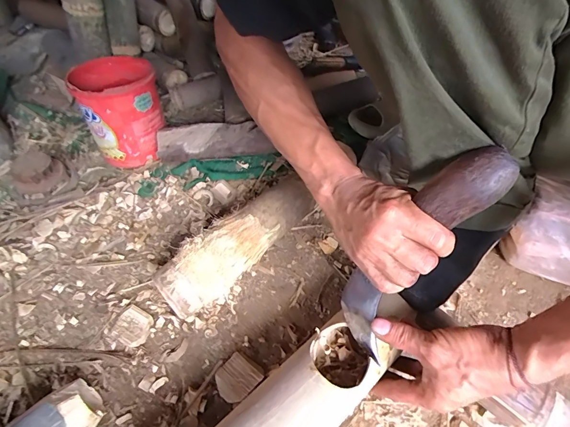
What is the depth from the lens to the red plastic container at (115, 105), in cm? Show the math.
Edges: (115, 55), (115, 166)
Real span across the view ≈ 21.0 cm
Span in the image = 166 - 55 = 111 px
Focal length ≈ 350 px
Depth = focal length · real span / span in the image = 350 · 21.0 / 111 = 66.2 cm
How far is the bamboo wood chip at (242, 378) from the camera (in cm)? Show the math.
Edges: (253, 361), (220, 395)
Real span across the view ≈ 5.6 cm
Span in the image = √((253 - 220)² + (395 - 361)²) = 47 px
Depth = focal length · real span / span in the image = 350 · 5.6 / 47 = 41.7 cm
